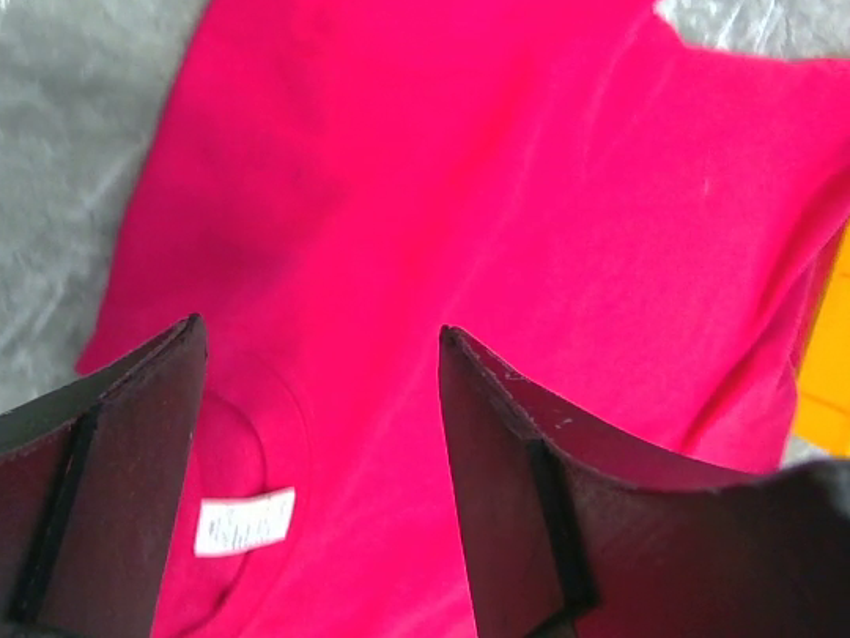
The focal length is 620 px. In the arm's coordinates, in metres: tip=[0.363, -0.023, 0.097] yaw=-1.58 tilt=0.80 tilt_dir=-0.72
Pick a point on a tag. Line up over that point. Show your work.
Tag: at (233, 526)
Where the gripper would land: (198, 254)
Error right in the picture ≈ 0.007 m
Error up in the picture ≈ -0.121 m
Picture right, in the arm's axes = (cos(yaw), sin(yaw)) = (cos(-1.58), sin(-1.58)) = (-0.009, -1.000)
Picture up, in the arm's axes = (-sin(yaw), cos(yaw)) = (1.000, -0.009)
Move = error right × picture right + error up × picture up = 0.007 × (-0.009, -1.000) + (-0.121) × (1.000, -0.009) = (-0.121, -0.006) m
Goal = tip + move = (0.363, -0.023) + (-0.121, -0.006) = (0.242, -0.029) m
Distance to move = √((-0.121)² + (-0.006)²) = 0.121 m
Lined up to begin with (within 0.02 m)? 0.121 ≥ 0.02, so no
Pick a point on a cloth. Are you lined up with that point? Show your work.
Cloth: at (436, 118)
Where the gripper would land: (198, 254)
Error right in the picture ≈ 0.100 m
Error up in the picture ≈ 0.043 m
Picture right, in the arm's axes = (cos(yaw), sin(yaw)) = (cos(-1.58), sin(-1.58)) = (-0.009, -1.000)
Picture up, in the arm's axes = (-sin(yaw), cos(yaw)) = (1.000, -0.009)
Move = error right × picture right + error up × picture up = 0.100 × (-0.009, -1.000) + 0.043 × (1.000, -0.009) = (0.042, -0.100) m
Goal = tip + move = (0.363, -0.023) + (0.042, -0.100) = (0.405, -0.123) m
Distance to move = √(0.042² + (-0.100)²) = 0.108 m
Lined up (within 0.02 m)? 0.108 ≥ 0.02, so no
